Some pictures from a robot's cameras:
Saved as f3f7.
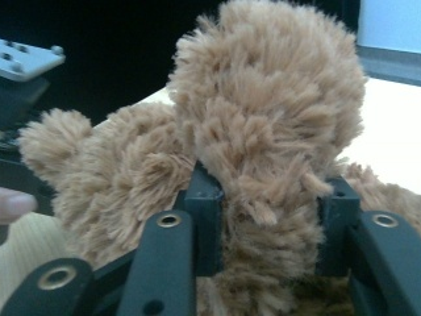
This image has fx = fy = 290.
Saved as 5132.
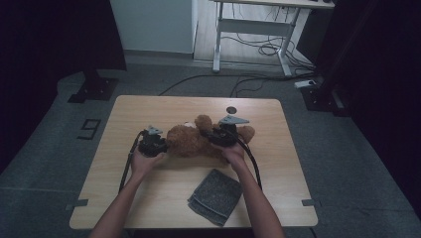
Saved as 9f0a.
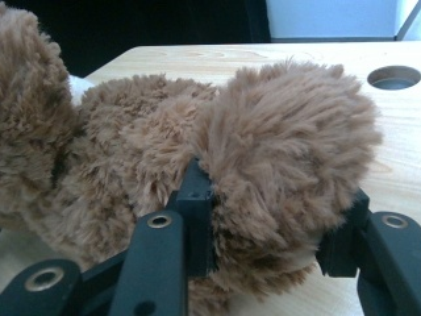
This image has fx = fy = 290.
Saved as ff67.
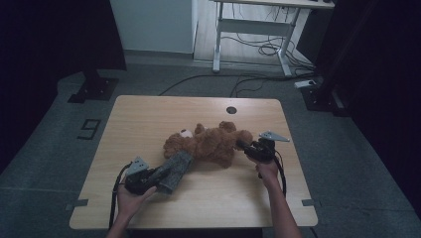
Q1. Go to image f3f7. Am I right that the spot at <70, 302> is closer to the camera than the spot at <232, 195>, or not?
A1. Yes.

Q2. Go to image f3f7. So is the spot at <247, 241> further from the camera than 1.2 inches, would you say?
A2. Yes.

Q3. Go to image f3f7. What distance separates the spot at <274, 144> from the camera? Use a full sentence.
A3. From the lens, the spot at <274, 144> is about 3.0 inches away.

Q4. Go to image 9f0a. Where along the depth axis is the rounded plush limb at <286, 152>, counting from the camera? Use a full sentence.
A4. The distance between the lens and the rounded plush limb at <286, 152> is 3.0 inches.

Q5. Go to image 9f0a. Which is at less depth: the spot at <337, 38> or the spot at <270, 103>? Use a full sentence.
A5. Of the spot at <337, 38> and the spot at <270, 103>, the shallower in depth is the spot at <270, 103>.

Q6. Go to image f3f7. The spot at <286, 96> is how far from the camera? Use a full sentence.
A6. The spot at <286, 96> is at a depth of 3.0 inches.

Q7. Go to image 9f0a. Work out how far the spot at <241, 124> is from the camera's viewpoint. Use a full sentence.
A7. The spot at <241, 124> lies at roughly 3.2 inches from the camera.

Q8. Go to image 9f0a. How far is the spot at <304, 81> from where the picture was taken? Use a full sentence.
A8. Relative to the camera, the spot at <304, 81> sits at a depth of 3.3 inches.

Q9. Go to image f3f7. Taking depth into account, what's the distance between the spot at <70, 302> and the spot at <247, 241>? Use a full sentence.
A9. As the crow flies, the spot at <70, 302> to the spot at <247, 241> is 1.7 inches.

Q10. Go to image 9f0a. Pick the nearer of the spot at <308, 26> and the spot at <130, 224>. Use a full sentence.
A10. Of the spot at <130, 224> and the spot at <308, 26>, the one nearer the lens is the spot at <130, 224>.

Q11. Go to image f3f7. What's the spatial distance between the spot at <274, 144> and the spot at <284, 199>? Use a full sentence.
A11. The actual distance between the spot at <274, 144> and the spot at <284, 199> is close to 0.6 inches.

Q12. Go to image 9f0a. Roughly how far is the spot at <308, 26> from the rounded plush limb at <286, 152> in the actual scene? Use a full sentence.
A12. The Euclidean distance from the spot at <308, 26> to the rounded plush limb at <286, 152> measures 76.4 inches.

